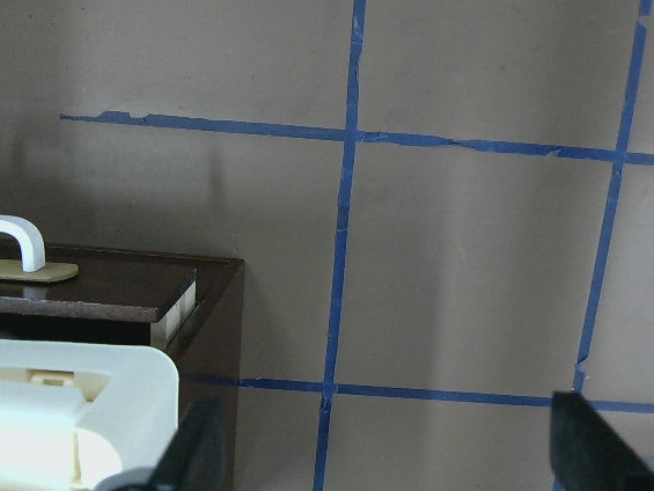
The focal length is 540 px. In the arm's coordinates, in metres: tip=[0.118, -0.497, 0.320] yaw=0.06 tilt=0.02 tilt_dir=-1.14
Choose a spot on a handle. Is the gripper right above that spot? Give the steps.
Handle: pixel (17, 227)
Spot straight below the gripper: (353, 229)
Gap right in the picture: about -0.225 m
Gap up in the picture: about 0.028 m
Picture right, in the arm's axes = (cos(yaw), sin(yaw)) = (cos(0.06), sin(0.06)) = (0.998, 0.060)
Picture up, in the arm's axes = (-sin(yaw), cos(yaw)) = (-0.060, 0.998)
Move = gap right * picture right + gap up * picture up = -0.225 * (0.998, 0.060) + 0.028 * (-0.060, 0.998) = (-0.226, 0.014) m
New position = tip + move = (0.118, -0.497) + (-0.226, 0.014) = (-0.108, -0.483) m
Distance to move = sqrt((-0.226)^2 + 0.014^2) = 0.226 m
Lined up (within 0.02 m)? 0.226 >= 0.02, so no
